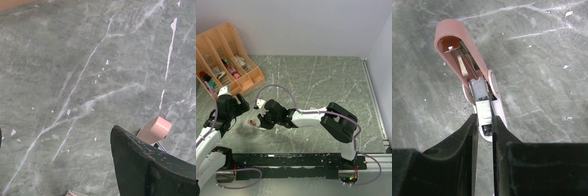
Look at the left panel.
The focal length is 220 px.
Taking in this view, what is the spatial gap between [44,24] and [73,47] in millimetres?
42

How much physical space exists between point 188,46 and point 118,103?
16.1 centimetres

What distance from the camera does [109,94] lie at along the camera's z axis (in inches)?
11.15

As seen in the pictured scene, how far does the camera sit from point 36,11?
0.783 ft

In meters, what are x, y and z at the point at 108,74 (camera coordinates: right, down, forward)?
(0.012, -0.029, 0.284)

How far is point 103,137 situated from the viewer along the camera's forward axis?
0.276 meters

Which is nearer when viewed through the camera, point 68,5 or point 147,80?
point 68,5

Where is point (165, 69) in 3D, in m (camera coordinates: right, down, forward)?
(0.097, -0.042, 0.336)

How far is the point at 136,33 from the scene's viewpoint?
31.1 centimetres

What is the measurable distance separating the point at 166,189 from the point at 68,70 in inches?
7.93

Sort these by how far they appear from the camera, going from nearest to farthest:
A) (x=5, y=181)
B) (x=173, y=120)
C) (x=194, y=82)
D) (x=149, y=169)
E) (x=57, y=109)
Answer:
(x=149, y=169), (x=5, y=181), (x=57, y=109), (x=173, y=120), (x=194, y=82)

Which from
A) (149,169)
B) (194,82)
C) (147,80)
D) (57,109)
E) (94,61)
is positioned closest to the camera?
(149,169)

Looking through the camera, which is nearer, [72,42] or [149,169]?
[149,169]

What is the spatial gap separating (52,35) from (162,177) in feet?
0.694

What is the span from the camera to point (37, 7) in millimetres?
239

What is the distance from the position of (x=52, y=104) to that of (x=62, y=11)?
110 millimetres

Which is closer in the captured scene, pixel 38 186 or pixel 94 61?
pixel 38 186

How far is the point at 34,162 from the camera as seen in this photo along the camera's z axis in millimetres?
229

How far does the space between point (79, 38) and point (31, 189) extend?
0.599 feet

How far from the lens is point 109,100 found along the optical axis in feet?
0.928

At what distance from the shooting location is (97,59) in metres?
0.276

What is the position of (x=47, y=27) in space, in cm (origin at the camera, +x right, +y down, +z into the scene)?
(-5.8, -8.1, 24.4)

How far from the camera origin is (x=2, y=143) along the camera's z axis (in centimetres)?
21.3
